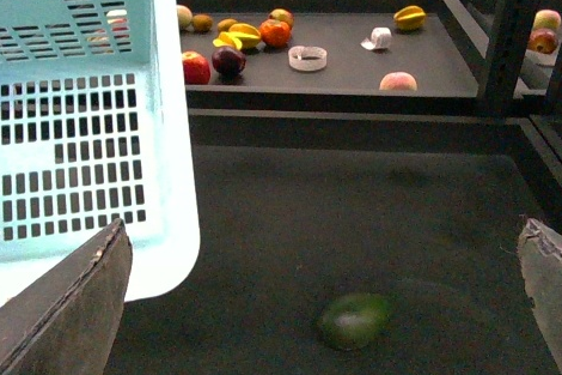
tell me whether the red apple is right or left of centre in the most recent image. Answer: left
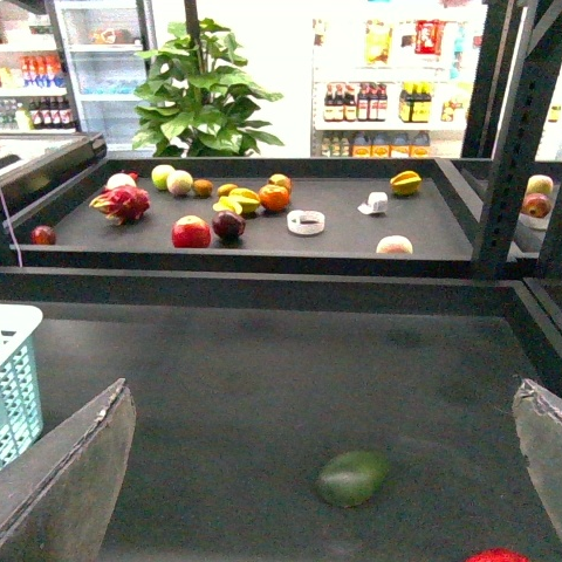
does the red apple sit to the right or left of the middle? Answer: left
